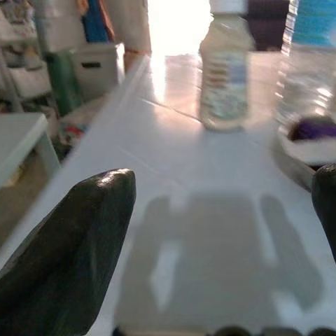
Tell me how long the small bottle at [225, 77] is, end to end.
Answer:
close to 4.6 inches
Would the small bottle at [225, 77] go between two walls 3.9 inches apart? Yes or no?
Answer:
Yes.
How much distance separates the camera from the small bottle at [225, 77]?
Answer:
Depth: 11.7 inches.
